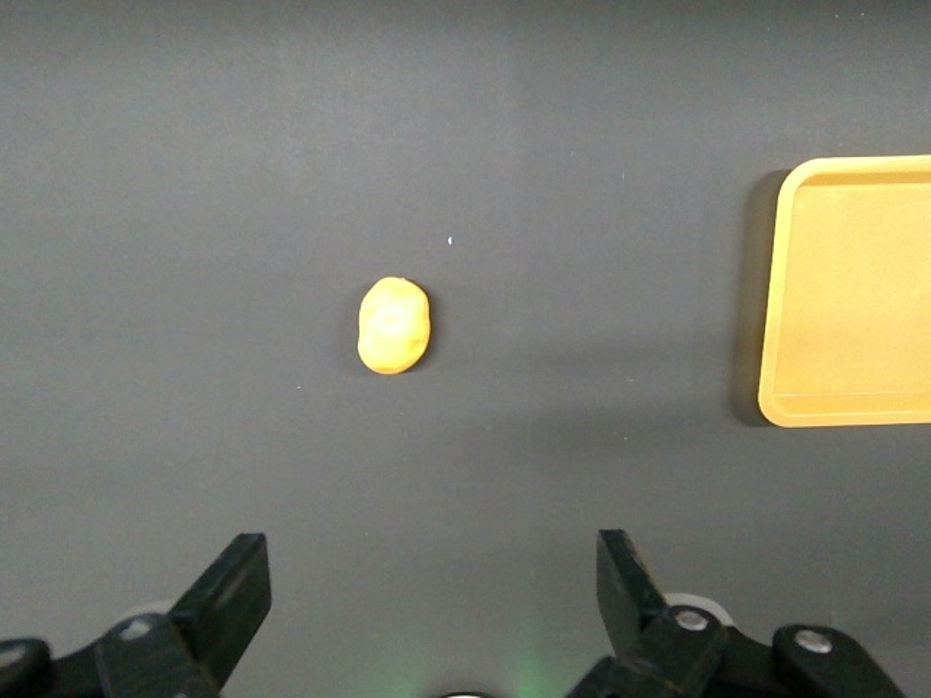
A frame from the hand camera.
Query: Quick check: width of the potato?
A. 69 mm
B. 32 mm
Result: A
Query: For this image, determine the depth of the potato.
A. 278 mm
B. 147 mm
C. 525 mm
D. 990 mm
Result: C
